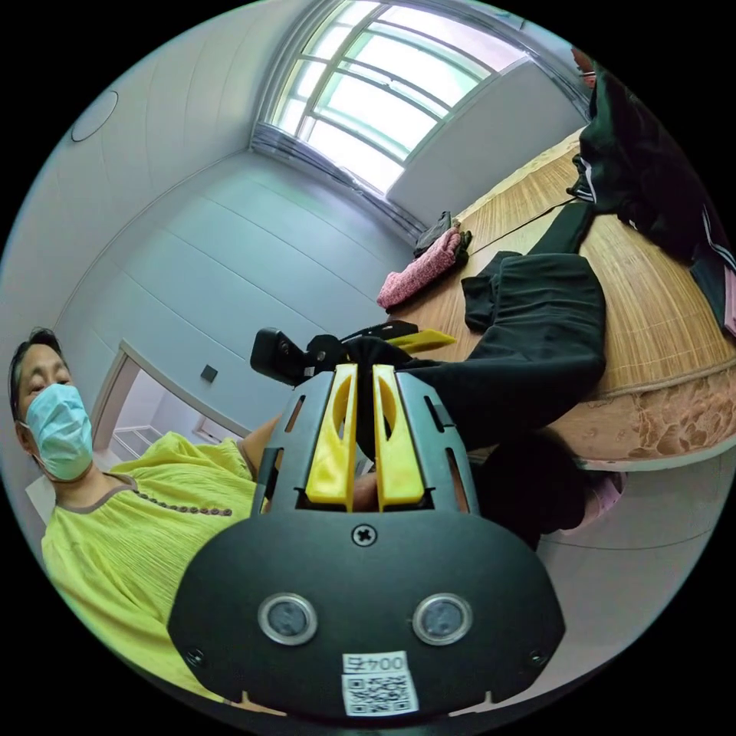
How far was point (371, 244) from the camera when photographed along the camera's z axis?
2.106 m

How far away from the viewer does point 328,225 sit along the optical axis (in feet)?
6.308

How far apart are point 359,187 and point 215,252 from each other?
170.9 centimetres

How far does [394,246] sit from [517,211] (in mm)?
1824

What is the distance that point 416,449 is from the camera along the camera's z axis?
0.073 m

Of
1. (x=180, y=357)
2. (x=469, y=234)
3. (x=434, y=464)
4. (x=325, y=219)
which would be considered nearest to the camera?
(x=434, y=464)

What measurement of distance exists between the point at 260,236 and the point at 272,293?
2.123ft

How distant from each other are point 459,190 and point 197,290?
2546 mm

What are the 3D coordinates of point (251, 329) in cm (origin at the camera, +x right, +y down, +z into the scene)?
(-89.6, -33.9, 147.2)

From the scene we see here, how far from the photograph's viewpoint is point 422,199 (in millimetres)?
1807

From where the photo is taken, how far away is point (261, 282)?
5.092 feet

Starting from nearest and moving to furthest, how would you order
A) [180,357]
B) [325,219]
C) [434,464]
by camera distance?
1. [434,464]
2. [180,357]
3. [325,219]

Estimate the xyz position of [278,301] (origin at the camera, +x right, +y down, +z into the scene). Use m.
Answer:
(-0.727, -0.583, 1.590)

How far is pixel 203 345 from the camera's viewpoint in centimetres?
130.6

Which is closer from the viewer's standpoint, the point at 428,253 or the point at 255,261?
the point at 428,253

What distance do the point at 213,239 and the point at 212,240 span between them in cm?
1.2

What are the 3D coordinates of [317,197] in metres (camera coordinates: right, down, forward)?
(-0.587, -2.014, 1.917)

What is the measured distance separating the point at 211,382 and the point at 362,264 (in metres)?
1.736

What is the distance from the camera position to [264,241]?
63.19 inches

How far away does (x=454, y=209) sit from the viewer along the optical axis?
1.743m

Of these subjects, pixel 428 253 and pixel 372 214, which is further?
pixel 372 214

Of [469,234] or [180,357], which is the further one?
[180,357]

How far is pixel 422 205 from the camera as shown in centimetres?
187.5
